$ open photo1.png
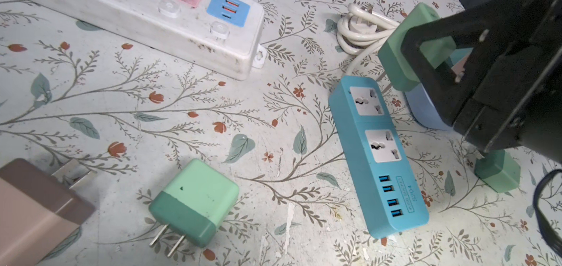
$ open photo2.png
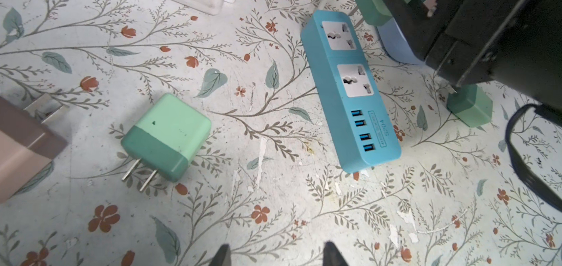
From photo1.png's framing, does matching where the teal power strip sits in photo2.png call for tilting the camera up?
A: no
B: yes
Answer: A: no
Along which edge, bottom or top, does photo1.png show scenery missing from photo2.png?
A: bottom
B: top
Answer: B: top
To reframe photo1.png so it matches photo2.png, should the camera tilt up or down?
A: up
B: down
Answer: B: down
